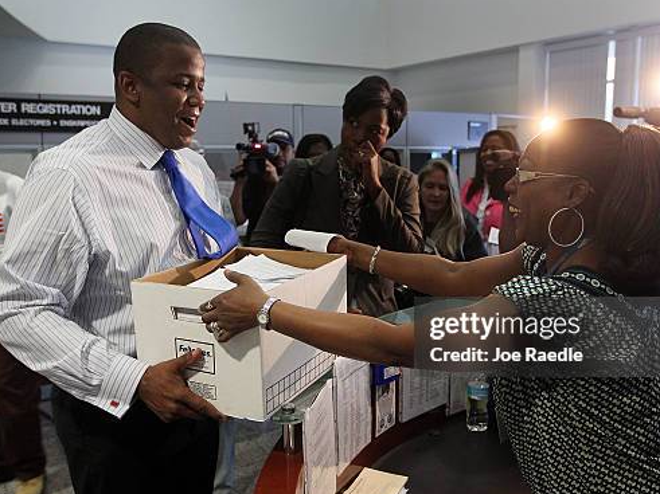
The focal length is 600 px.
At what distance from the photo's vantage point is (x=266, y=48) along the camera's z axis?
279 inches

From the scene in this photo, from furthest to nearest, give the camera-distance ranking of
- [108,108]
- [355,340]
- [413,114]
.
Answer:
[413,114]
[108,108]
[355,340]

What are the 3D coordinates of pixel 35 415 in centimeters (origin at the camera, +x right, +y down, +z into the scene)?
(-133, 76, 271)

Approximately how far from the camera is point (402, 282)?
5.18 feet

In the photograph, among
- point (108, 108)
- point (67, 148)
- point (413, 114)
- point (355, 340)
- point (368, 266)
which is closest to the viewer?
point (355, 340)

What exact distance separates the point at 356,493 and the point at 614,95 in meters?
5.81

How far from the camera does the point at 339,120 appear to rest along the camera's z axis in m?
5.35

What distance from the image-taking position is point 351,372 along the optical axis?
1304 millimetres

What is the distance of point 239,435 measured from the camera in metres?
3.17

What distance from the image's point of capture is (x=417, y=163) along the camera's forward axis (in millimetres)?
5961

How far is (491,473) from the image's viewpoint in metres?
1.32

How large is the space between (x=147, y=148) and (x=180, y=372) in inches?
20.2

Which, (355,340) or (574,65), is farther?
(574,65)

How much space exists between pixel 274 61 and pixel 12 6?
296 centimetres

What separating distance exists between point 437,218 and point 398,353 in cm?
205

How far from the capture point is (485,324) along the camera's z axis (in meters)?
0.95

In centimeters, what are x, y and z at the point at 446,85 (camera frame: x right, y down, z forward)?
(152, -210, 769)

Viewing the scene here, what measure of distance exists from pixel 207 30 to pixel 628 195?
253 inches

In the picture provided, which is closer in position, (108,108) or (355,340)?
(355,340)

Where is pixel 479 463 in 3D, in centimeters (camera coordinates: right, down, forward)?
(34, 50, 136)

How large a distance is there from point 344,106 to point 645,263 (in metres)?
1.11

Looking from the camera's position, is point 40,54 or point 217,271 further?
point 40,54

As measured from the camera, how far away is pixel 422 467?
1347 millimetres
